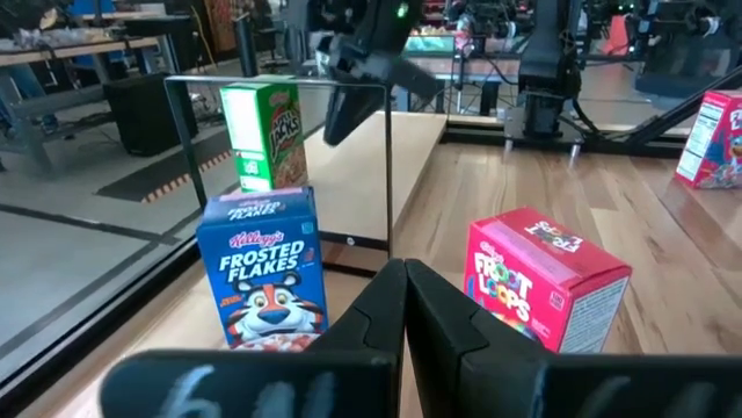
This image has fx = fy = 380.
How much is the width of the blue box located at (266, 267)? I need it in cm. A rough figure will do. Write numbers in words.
seven centimetres
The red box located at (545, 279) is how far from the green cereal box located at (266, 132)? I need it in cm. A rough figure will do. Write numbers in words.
twenty-nine centimetres
